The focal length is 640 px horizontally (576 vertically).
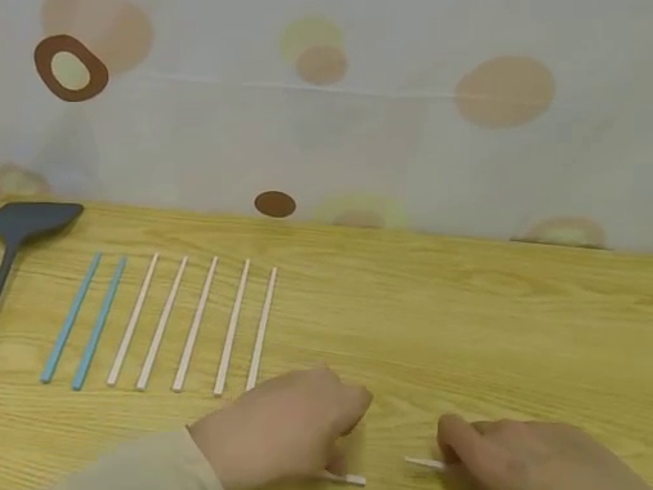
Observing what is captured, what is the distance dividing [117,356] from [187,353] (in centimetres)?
6.4

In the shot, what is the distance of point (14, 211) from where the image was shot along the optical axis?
26.11 inches

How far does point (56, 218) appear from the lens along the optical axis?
2.188ft

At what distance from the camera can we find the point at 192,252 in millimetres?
648

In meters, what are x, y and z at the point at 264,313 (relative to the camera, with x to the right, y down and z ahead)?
(-0.059, 0.072, 0.601)

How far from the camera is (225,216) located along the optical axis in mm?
681

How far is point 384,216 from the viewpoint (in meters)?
0.683

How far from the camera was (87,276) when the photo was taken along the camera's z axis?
61.7cm

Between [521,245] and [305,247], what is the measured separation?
21.4 cm

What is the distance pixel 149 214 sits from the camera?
0.681 meters

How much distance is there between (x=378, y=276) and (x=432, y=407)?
0.154 metres

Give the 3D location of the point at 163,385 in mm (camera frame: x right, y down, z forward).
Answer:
(-139, 134, 532)

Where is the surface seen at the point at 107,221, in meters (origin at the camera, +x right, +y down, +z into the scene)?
(-0.240, -0.028, 0.671)

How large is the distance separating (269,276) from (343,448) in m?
0.202

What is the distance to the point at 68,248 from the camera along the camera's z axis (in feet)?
2.111

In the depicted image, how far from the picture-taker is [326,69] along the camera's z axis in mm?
546
